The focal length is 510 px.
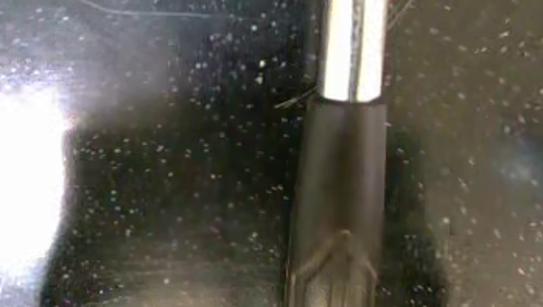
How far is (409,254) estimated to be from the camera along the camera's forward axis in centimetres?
9.4

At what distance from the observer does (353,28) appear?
80mm

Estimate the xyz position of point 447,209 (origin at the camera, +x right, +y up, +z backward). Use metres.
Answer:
(0.031, -0.010, -0.092)

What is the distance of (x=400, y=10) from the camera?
3.35 inches

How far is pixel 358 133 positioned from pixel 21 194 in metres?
0.060

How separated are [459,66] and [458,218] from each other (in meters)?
0.027

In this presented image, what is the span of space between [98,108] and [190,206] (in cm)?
2.3

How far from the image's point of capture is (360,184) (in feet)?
0.267

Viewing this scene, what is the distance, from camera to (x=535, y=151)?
0.091 m

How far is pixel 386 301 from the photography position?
96 mm

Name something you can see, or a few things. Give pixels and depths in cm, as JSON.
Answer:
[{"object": "hammer", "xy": [332, 198], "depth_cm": 8.1}]

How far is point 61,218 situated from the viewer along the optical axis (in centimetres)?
9.0

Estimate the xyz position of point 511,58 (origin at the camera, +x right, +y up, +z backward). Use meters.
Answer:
(0.040, 0.016, -0.088)

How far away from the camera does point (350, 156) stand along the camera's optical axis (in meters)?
0.081

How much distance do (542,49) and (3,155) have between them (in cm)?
9.4
